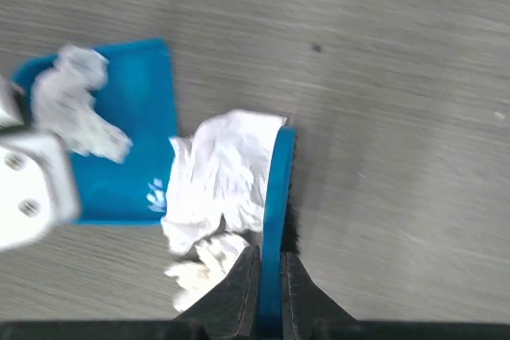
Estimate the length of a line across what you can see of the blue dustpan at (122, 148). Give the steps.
True span ≈ 13.1 cm
Endpoints: (115, 224), (134, 42)
Span in pixels = √((134 − 115)² + (224 − 42)²) = 183 px
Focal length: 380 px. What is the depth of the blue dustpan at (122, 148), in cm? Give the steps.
Depth = focal length × true span / span in pixels = 380 × 13.1 / 183 = 27.2 cm
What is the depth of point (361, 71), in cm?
23.9
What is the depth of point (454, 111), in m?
0.235
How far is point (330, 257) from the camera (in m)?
0.267
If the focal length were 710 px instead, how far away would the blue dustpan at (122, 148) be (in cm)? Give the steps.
Depth = focal length × true span / span in pixels = 710 × 13.1 / 183 = 50.8 cm
